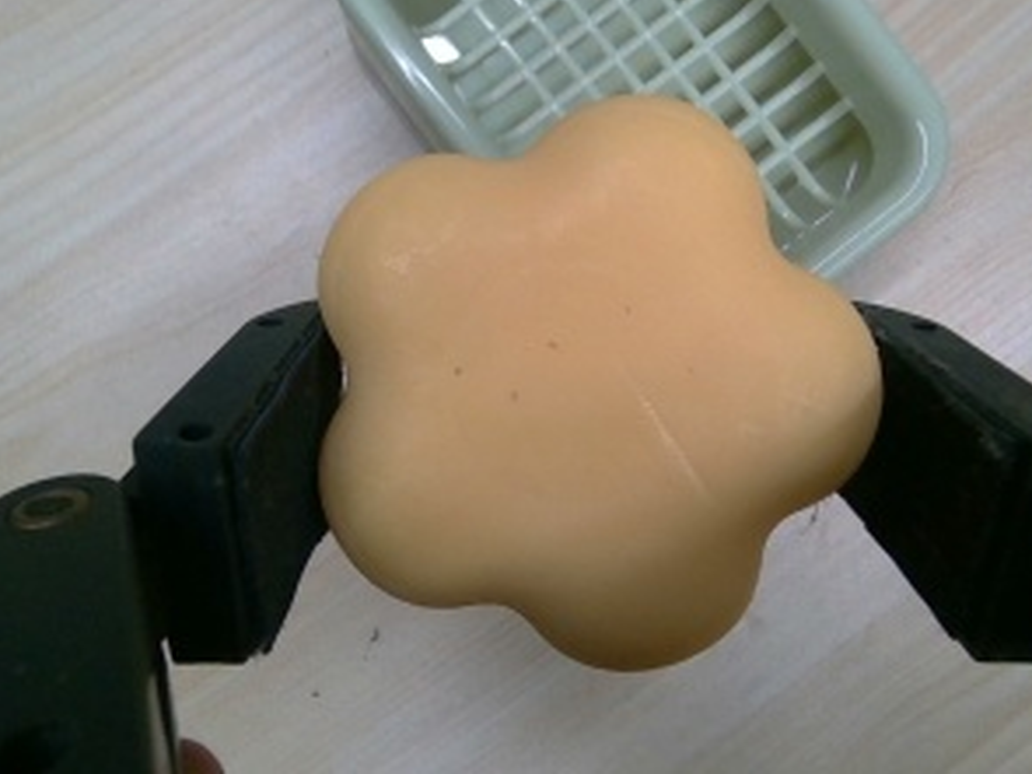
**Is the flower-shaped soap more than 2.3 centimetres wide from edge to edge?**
yes

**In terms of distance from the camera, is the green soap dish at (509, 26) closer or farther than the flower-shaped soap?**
farther

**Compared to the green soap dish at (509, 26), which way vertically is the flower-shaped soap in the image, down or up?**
down

